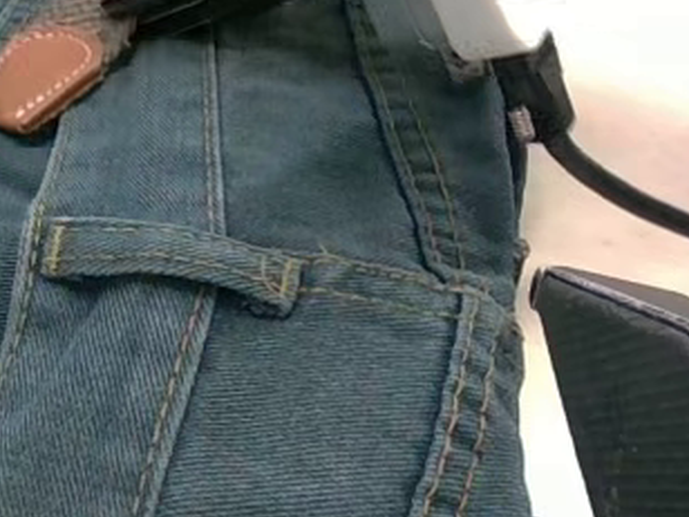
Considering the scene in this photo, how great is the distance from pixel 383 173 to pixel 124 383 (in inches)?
3.28

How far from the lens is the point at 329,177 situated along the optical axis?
0.203 m

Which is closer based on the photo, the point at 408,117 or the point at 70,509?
the point at 70,509

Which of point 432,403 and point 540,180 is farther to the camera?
point 540,180

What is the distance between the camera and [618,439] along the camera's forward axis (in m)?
0.092

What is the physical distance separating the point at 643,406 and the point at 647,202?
0.154 meters

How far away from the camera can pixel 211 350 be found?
0.161 meters

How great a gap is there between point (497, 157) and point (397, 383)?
0.235 feet

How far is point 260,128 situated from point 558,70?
0.068 metres

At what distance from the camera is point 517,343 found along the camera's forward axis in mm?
186

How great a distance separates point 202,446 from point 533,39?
0.334ft

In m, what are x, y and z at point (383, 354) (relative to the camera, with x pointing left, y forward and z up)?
(-0.007, 0.165, -0.018)

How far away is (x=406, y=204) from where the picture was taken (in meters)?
0.201

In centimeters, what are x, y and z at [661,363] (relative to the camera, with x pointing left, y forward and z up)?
(-2.8, 8.4, -0.9)

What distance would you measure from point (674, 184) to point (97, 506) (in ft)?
0.584

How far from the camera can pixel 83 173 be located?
196 mm

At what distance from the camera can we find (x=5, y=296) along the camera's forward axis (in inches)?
6.79

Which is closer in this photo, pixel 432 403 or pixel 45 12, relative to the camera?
pixel 432 403

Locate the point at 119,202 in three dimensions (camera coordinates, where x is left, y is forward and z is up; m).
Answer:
(0.049, 0.189, 0.012)

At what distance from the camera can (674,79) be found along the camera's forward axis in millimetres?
277

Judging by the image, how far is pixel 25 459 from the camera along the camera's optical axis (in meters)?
0.151
